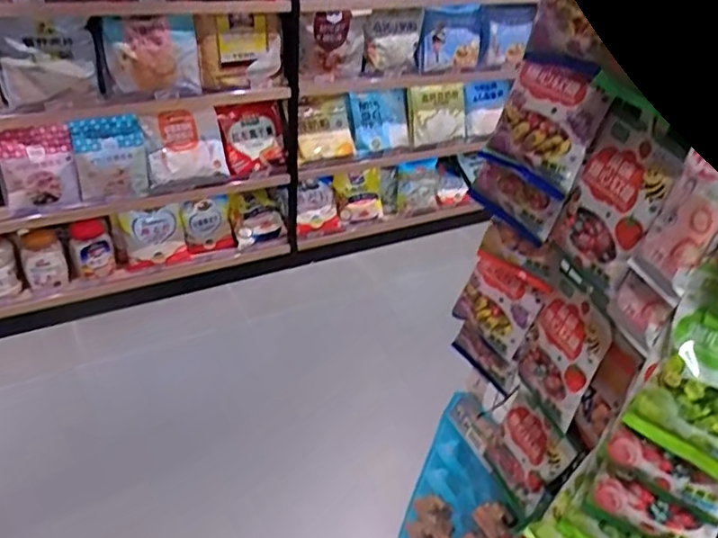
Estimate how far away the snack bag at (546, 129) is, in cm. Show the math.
Opposite edges: (579, 72), (529, 180)
Actual span ≈ 14.2 cm
Apparent span = √((579 - 529)² + (180 - 72)²) = 119 px
Focal length ≈ 610 px
Distance from the camera = focal length × actual span / apparent span = 610 × 14.2 / 119 = 72.8 cm
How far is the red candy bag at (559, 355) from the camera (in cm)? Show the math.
Opposite edges: (562, 278), (565, 432)
Actual span ≈ 20.5 cm
Apparent span = √((565 - 562)² + (432 - 278)²) = 154 px
Distance from the camera = focal length × actual span / apparent span = 610 × 20.5 / 154 = 81.2 cm
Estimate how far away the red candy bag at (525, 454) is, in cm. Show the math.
Opposite edges: (495, 409), (560, 485)
Actual span ≈ 15.5 cm
Apparent span = √((560 - 495)² + (485 - 409)²) = 100 px
Distance from the camera = focal length × actual span / apparent span = 610 × 15.5 / 100 = 94.5 cm
